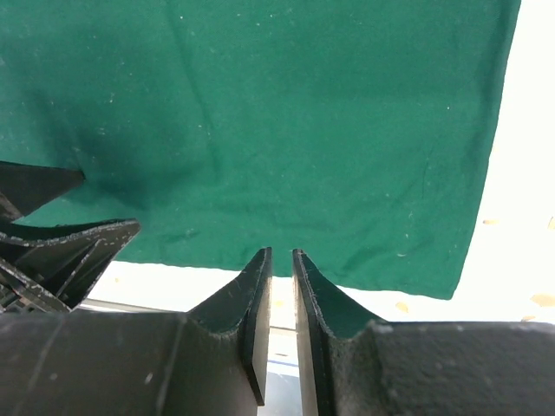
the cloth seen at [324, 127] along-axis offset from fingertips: 10.2 centimeters
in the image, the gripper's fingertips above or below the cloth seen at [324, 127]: below
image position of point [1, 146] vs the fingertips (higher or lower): higher
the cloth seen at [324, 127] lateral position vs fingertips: right by 2.7 centimeters
